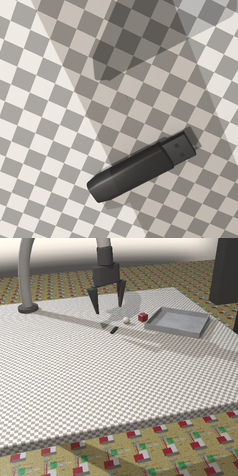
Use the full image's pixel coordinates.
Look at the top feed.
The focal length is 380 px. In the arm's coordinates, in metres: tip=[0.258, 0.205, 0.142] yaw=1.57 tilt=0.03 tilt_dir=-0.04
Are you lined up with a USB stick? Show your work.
USB stick: pixel (141, 167)
Where the gripper would land: (141, 112)
Error right in the image ~ -0.001 m
Error up in the image ~ -0.024 m
Image right, in the arm's axes = (cos(yaw), sin(yaw)) = (cos(1.57), sin(1.57)) = (0.001, 1.000)
Image up, in the arm's axes = (-sin(yaw), cos(yaw)) = (-1.000, 0.001)
Move = error right * image right + error up * image up = -0.001 * (0.001, 1.000) + (-0.024) * (-1.000, 0.001) = (0.024, -0.001) m
Target = tip + move = (0.258, 0.205) + (0.024, -0.001) = (0.282, 0.204) m
Length of the move = sqrt(0.024**2 + (-0.001)**2) = 0.024 m
Lined up (within 0.02 m)? 0.024 >= 0.02, so no
